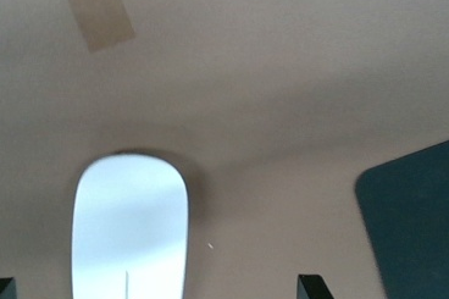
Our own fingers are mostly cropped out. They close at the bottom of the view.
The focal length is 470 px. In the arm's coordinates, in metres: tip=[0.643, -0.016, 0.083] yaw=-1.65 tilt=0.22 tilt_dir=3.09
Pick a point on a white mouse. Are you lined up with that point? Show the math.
White mouse: pixel (129, 230)
Spot straight below the gripper: (167, 180)
Error right in the picture: about -0.020 m
Error up in the picture: about -0.025 m
Picture right, in the arm's axes = (cos(yaw), sin(yaw)) = (cos(-1.65), sin(-1.65)) = (-0.079, -0.997)
Picture up, in the arm's axes = (-sin(yaw), cos(yaw)) = (0.997, -0.079)
Move = error right * picture right + error up * picture up = -0.020 * (-0.079, -0.997) + (-0.025) * (0.997, -0.079) = (-0.023, 0.022) m
Target = tip + move = (0.643, -0.016) + (-0.023, 0.022) = (0.620, 0.006) m
Length of the move = sqrt((-0.023)^2 + 0.022^2) = 0.032 m
Lined up (within 0.02 m)? 0.032 >= 0.02, so no
